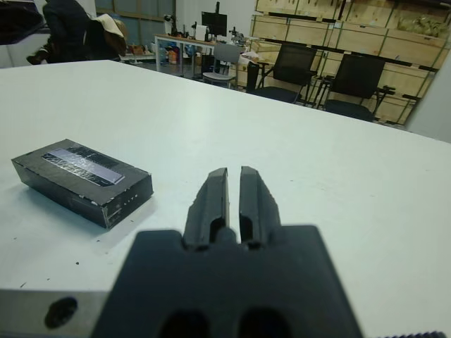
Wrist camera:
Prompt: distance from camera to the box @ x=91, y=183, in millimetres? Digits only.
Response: 176

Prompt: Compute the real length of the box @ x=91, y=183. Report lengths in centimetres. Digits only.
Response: 12.3

